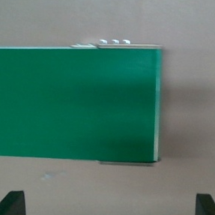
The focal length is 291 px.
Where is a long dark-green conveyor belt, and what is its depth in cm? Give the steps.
Location: (25, 102)
Edge pixels: (26, 48), (26, 156)
Size in pixels = 156 - 48 = 108 px
Real size ≈ 14.6 cm
Distance = focal length × real size / size in pixels = 291 × 14.6 / 108 = 39.3 cm
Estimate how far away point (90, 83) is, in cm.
37.0
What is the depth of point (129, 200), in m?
0.48
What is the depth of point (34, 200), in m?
0.49
